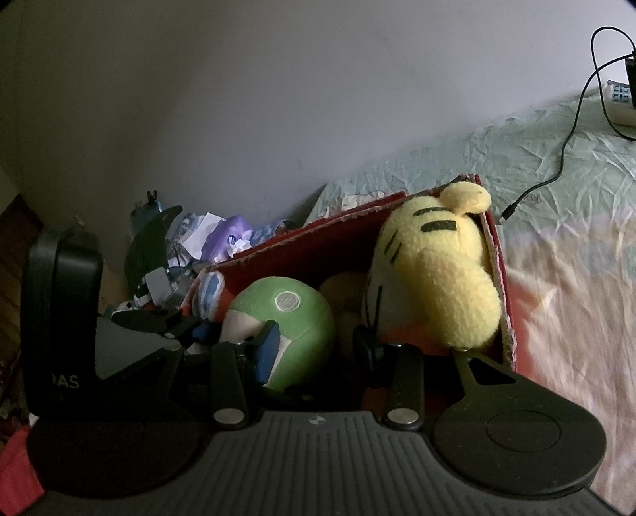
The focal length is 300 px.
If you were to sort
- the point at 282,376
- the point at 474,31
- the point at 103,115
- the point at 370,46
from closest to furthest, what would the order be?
the point at 282,376
the point at 474,31
the point at 370,46
the point at 103,115

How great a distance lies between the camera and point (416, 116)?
0.485 m

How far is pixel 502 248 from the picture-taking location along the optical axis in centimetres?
26.6

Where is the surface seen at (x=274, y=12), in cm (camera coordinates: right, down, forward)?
(-7.9, -44.4, 39.9)

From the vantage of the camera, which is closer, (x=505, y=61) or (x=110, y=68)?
(x=505, y=61)

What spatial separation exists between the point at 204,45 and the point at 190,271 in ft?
1.696

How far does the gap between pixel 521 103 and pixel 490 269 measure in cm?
48.0

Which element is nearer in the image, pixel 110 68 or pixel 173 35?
pixel 173 35

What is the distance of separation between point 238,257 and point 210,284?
0.174ft

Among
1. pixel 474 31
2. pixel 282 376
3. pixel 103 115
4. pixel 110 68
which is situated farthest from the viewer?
pixel 103 115

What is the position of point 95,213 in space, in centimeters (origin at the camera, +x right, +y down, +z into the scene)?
(-109.9, -21.8, 115.2)

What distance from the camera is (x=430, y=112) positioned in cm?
46.9

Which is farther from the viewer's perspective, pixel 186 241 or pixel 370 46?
pixel 186 241

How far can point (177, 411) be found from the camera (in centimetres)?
5.4

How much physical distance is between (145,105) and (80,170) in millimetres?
638

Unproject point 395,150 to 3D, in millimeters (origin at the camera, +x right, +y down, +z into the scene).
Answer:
(154, -214, 551)

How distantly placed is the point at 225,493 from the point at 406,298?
10.9 cm

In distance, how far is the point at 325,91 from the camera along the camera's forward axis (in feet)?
1.653

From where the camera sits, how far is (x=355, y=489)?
0.038m

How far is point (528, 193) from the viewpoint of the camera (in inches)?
11.19

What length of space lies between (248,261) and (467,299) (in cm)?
22.8

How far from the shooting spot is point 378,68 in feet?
1.440

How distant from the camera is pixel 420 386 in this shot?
67 mm
